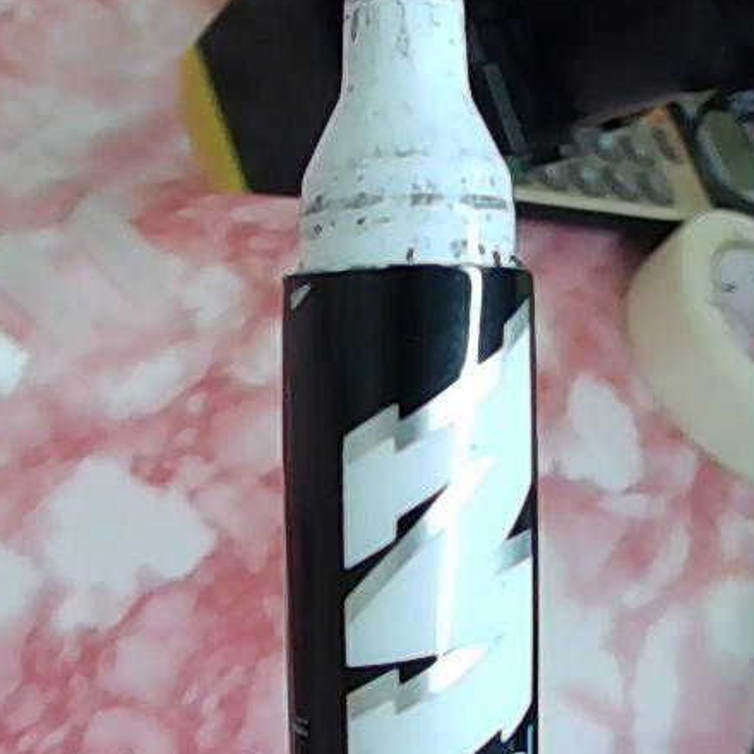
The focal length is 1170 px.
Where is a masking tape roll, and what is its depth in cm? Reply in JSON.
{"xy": [748, 353], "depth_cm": 46.6}
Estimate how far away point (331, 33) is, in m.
0.23
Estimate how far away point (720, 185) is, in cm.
52.0
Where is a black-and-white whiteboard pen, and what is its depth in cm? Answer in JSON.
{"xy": [405, 317], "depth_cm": 6.3}
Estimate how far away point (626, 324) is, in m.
0.47
